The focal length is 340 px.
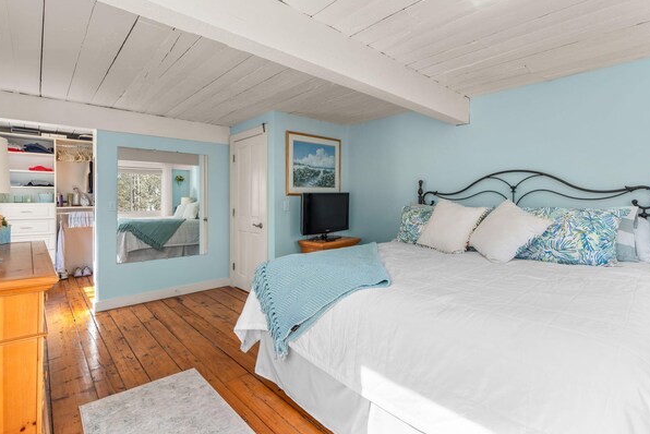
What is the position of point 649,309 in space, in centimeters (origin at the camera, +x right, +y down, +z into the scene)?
(128, 36, 130)

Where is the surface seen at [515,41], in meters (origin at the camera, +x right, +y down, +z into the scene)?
(1.19, -1.10, 2.08)

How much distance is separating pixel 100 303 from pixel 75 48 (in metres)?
2.62

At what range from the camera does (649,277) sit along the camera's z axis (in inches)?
68.9

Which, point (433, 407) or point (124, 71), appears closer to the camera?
point (433, 407)

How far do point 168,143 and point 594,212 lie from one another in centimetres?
427

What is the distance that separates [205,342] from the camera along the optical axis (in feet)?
9.41

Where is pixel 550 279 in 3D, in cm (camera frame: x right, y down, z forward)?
(119, 33, 176)

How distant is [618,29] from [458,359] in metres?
2.13

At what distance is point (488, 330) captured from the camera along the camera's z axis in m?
1.18

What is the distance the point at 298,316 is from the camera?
1.79 m

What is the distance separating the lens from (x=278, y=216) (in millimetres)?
3865

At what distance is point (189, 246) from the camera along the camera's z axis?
4381mm

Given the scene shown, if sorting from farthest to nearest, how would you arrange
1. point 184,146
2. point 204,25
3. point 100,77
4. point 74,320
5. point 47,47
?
point 184,146, point 74,320, point 100,77, point 47,47, point 204,25

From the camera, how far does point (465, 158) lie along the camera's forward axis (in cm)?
328

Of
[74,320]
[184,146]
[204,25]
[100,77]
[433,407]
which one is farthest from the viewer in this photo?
[184,146]

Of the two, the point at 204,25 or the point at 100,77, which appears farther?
the point at 100,77

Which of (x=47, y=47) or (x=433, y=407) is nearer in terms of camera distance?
(x=433, y=407)

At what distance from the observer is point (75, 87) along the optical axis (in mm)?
3051

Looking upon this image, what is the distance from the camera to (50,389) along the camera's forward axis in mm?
2221

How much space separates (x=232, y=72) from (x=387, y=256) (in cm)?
183

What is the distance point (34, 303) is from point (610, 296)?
2556mm

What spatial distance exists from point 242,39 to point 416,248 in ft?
6.63
